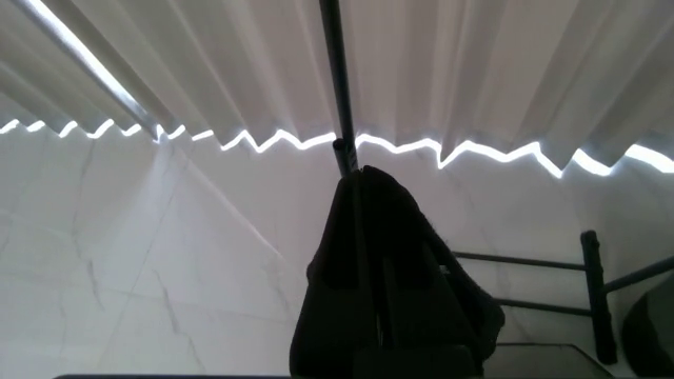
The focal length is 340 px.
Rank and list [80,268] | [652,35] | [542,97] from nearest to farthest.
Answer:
1. [652,35]
2. [542,97]
3. [80,268]

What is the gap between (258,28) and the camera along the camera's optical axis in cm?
98.6

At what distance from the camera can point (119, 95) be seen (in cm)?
138.8

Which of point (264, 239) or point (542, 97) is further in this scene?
point (264, 239)

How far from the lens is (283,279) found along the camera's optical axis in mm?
1215

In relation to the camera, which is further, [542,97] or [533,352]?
[542,97]

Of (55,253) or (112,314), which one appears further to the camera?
(55,253)

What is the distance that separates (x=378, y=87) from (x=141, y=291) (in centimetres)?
114.2

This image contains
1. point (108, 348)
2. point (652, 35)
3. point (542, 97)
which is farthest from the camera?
point (108, 348)

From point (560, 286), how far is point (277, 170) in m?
1.091

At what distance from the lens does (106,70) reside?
126.1 cm

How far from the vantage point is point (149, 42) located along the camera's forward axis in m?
1.086

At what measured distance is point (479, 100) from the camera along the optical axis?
1124 millimetres

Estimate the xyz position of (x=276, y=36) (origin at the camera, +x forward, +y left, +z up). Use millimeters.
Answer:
(998, 173, 460)

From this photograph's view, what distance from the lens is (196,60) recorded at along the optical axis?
3.763 ft

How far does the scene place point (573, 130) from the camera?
1105 mm

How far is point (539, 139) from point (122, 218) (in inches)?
66.16

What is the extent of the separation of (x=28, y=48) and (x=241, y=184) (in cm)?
90.2

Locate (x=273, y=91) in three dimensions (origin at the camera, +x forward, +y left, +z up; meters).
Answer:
(1.233, 0.224, 0.367)

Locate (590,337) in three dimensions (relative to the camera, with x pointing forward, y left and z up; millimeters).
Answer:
(1011, -762, -433)

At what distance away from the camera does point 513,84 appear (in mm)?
1027

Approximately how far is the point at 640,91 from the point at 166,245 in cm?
165.4

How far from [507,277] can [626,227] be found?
442mm
